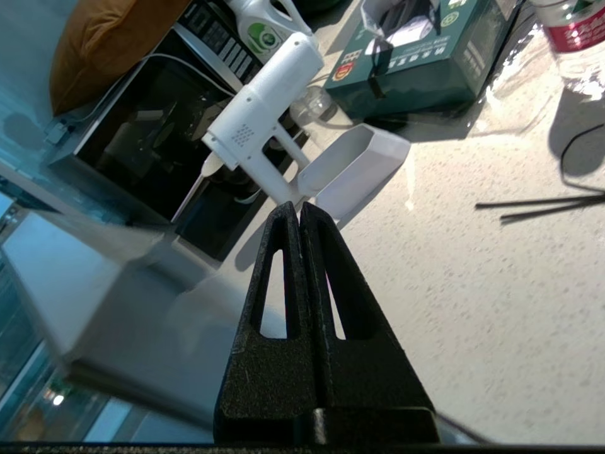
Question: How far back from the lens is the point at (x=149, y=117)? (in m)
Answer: Approximately 0.914 m

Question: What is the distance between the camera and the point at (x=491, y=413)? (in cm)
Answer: Approximately 33.5 cm

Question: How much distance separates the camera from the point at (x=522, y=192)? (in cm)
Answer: Approximately 43.5 cm

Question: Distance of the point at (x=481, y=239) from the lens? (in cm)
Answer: Approximately 43.2 cm

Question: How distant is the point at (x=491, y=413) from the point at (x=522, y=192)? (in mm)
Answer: Approximately 222 mm

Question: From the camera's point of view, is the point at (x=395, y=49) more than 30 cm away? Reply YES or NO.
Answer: YES

